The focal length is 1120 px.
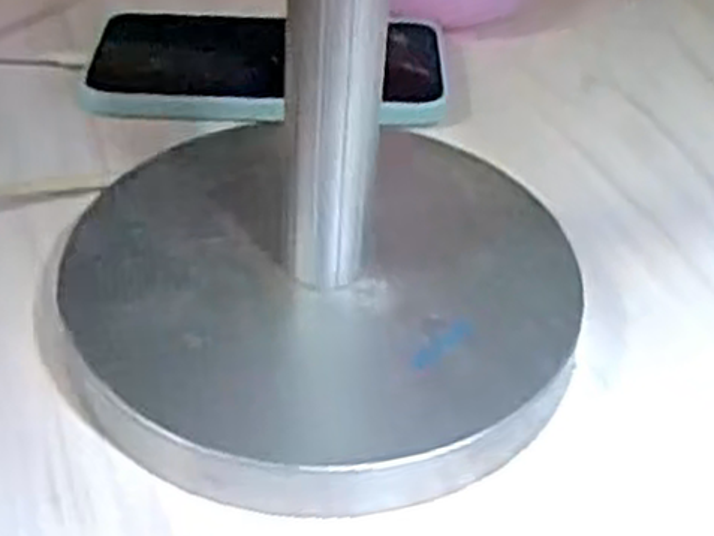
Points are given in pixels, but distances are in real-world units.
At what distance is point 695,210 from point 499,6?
0.164 meters

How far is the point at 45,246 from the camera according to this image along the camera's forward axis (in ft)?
1.362

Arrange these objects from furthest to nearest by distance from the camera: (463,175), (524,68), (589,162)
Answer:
(524,68) > (589,162) > (463,175)

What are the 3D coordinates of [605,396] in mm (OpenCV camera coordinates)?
(85, 44, 386)

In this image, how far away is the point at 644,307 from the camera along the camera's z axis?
0.421 meters

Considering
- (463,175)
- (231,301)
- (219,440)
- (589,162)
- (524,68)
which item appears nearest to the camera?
(219,440)

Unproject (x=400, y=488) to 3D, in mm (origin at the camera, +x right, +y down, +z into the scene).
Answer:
(13, 64, 330)

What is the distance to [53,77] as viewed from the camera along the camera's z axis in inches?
19.99

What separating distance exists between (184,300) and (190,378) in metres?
0.035

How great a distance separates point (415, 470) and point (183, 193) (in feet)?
0.477

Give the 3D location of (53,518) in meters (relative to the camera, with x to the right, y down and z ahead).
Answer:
(-0.087, 0.071, 0.329)

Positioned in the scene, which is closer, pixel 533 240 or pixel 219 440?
pixel 219 440

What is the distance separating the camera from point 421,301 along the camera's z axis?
37.1cm

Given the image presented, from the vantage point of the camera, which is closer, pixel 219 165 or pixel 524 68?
pixel 219 165

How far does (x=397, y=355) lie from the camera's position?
352 millimetres

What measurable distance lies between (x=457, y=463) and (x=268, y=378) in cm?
6.3

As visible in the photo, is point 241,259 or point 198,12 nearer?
point 241,259

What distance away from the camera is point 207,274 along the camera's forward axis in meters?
0.382

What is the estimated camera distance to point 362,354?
35.4 centimetres

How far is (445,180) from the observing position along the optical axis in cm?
42.5

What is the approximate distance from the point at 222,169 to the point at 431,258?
9.5 centimetres

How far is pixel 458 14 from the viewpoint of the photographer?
0.563 m
